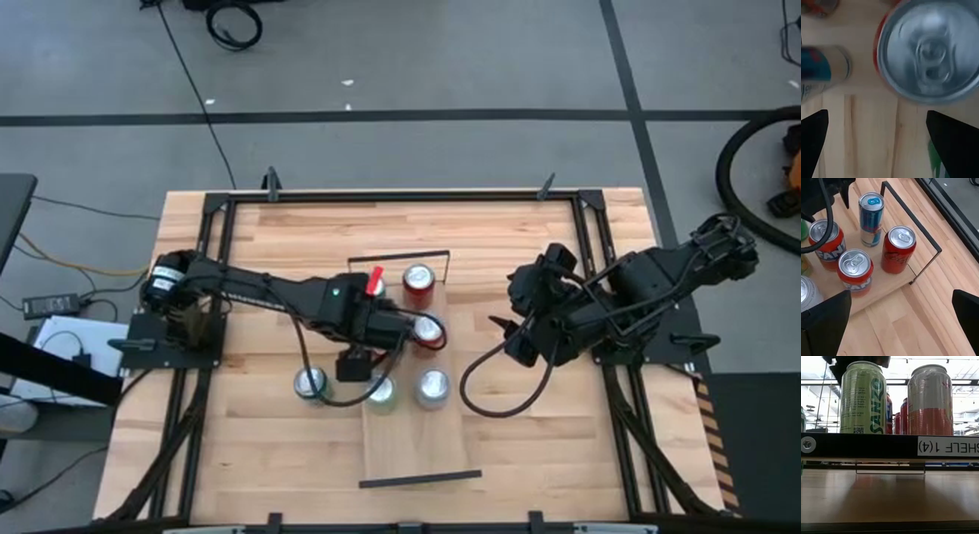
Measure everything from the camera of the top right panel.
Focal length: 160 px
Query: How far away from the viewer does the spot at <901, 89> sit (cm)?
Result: 8.7 cm
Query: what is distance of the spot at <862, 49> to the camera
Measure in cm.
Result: 20.7 cm
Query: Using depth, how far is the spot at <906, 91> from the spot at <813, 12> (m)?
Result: 0.153 m
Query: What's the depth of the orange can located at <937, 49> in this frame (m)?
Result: 0.083 m
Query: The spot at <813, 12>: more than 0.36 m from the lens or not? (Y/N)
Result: N
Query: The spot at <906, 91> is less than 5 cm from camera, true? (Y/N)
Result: N
